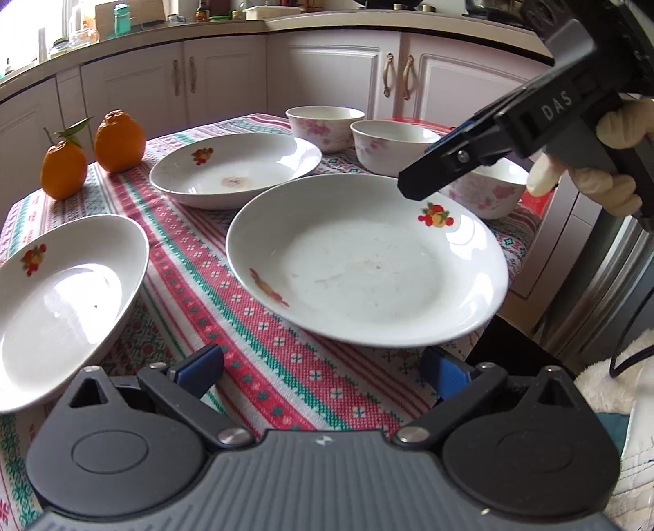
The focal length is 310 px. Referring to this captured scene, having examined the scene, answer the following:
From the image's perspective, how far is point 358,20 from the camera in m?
0.66

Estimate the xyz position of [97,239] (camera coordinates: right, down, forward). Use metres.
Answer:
(-0.184, -0.029, 0.197)

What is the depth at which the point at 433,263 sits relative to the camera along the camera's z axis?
8.25 inches

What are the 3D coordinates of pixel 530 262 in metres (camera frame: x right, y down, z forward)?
(0.617, -0.038, 0.759)

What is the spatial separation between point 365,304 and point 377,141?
195mm

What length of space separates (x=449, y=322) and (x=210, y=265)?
0.530 feet

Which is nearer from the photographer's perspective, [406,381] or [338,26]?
[406,381]

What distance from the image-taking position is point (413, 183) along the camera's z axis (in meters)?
0.14

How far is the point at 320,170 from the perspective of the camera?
0.34 metres

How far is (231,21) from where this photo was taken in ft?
2.58

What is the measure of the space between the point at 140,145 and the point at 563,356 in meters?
0.93

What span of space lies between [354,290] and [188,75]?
110.2 centimetres

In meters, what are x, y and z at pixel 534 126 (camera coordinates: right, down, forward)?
(0.076, -0.054, 0.081)

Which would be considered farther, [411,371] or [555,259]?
[555,259]

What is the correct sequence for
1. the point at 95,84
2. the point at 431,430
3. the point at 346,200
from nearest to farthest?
1. the point at 431,430
2. the point at 346,200
3. the point at 95,84

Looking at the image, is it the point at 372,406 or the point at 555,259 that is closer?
the point at 372,406

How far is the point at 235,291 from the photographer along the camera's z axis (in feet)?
0.62

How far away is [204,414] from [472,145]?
13.5cm

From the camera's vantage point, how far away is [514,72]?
0.51 meters

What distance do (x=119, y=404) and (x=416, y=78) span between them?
934 mm

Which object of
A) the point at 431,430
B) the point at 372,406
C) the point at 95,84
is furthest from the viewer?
the point at 95,84

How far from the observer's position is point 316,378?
0.14 metres

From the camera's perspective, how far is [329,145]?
1.217 feet
